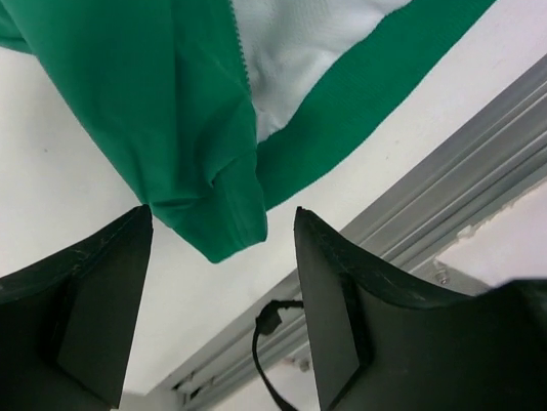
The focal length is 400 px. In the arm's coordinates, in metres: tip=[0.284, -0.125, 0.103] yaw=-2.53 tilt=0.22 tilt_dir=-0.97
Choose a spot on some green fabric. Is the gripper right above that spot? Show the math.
Green fabric: at (117, 1)
Going straight down, the gripper lands at: (225, 133)
Gap right in the image ~ -0.038 m
Gap up in the image ~ 0.064 m
Image right, in the arm's axes = (cos(yaw), sin(yaw)) = (cos(-2.53), sin(-2.53)) = (-0.819, -0.574)
Image up, in the arm's axes = (-sin(yaw), cos(yaw)) = (0.574, -0.819)
Move = gap right * image right + gap up * image up = -0.038 * (-0.819, -0.574) + 0.064 * (0.574, -0.819) = (0.068, -0.031) m
Goal = tip + move = (0.284, -0.125) + (0.068, -0.031) = (0.352, -0.156) m
Distance to move = sqrt(0.068**2 + (-0.031)**2) = 0.075 m
Lined up (within 0.02 m)? 0.075 >= 0.02, so no
